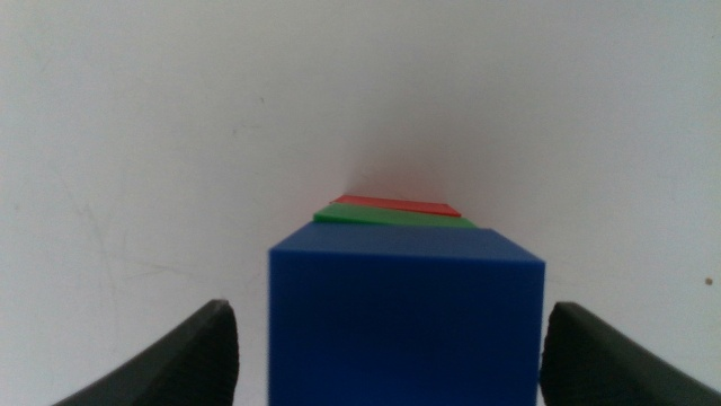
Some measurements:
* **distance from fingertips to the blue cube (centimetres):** 1.8
